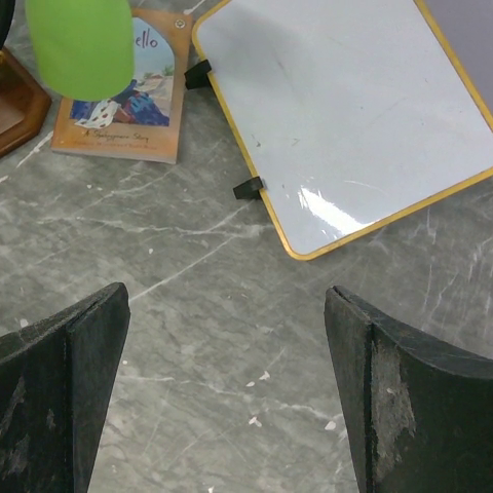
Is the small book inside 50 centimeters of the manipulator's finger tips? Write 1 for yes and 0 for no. 1
